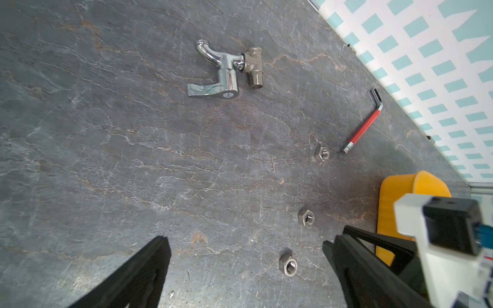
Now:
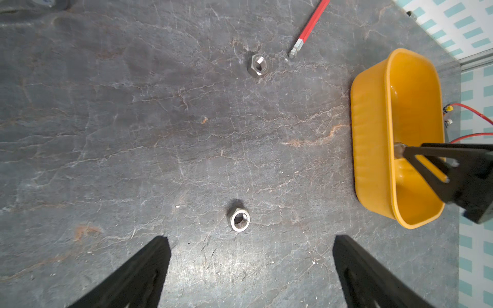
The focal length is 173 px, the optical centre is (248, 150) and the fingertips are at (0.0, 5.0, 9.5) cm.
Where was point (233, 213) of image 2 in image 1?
[287, 259]
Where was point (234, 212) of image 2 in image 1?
[288, 259]
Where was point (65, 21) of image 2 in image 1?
[228, 105]
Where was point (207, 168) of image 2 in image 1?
[276, 217]
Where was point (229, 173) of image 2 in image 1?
[288, 226]
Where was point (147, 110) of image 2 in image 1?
[252, 166]
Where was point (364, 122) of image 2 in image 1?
[388, 215]
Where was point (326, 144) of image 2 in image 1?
[357, 224]
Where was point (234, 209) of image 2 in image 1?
[287, 257]
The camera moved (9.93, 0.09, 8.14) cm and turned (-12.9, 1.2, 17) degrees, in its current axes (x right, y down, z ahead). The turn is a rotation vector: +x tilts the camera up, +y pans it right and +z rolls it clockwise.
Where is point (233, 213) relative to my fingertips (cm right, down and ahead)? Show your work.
Same point in image 1: (287, 259)
Lens distortion: small
Without the rotation = (287, 259) rotated by (12.9, -1.2, -17) degrees = (301, 197)
Shift in x = 301 − 233 = 68 px
Pixels from centre = 301 − 248 = 53 px
Depth = (focal length × move right − pixels from centre × move ahead) ÷ shift = (173 × 9.93 − 53 × 8.14) ÷ 68 = (1717.89 − 431.42) ÷ 68 = 1286.47 ÷ 68 = 18.9 cm
Right of the camera ≈ -1.6 cm
Down from the camera ≈ 6.6 cm
Offset = (right, down, depth) − fingertips = (-1.6, 6.6, 18.9) − (0.0, 5.0, 9.5) = (-1.6, 1.6, 9.4) cm
Between the fingers? no
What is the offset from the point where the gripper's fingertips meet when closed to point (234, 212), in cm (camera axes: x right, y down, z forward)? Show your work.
Same point in image 1: (288, 259)
Lens distortion: small
Without the rotation = (288, 259) rotated by (12.9, -1.2, -17) degrees = (302, 197)
Shift in x = 302 − 234 = 68 px
Pixels from centre = 302 − 248 = 54 px
Depth = (focal length × move right − pixels from centre × move ahead) ÷ shift = (173 × 9.93 − 54 × 8.14) ÷ 68 = (1717.89 − 439.56) ÷ 68 = 1278.33 ÷ 68 = 18.8 cm
Right of the camera ≈ -1.5 cm
Down from the camera ≈ 6.3 cm
Offset = (right, down, depth) − fingertips = (-1.5, 6.3, 18.8) − (0.0, 5.0, 9.5) = (-1.5, 1.3, 9.3) cm
Between the fingers? no
